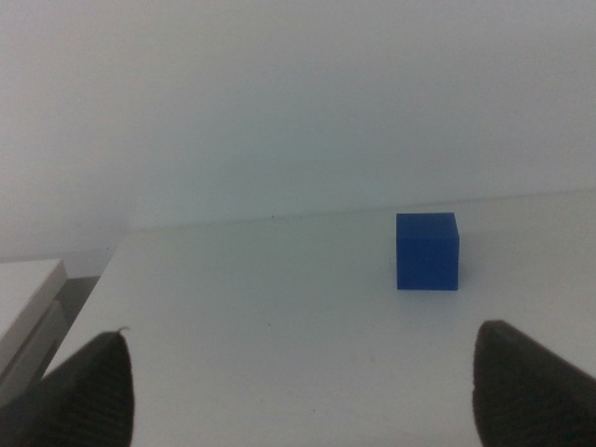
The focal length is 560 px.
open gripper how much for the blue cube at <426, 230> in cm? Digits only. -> 5.0
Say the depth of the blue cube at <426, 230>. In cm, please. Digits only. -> 48.0
